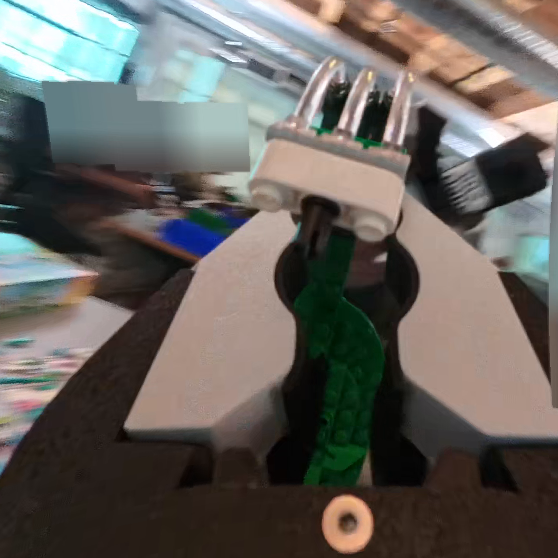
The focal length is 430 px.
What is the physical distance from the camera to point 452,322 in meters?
0.079

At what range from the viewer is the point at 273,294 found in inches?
3.55

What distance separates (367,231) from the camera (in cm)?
9.7

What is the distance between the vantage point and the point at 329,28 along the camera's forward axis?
14.664 ft

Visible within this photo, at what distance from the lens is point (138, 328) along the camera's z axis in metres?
0.087

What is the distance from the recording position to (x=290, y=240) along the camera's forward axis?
0.343 ft

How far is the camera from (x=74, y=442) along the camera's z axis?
0.232 ft

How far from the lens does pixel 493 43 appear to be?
2.509 m
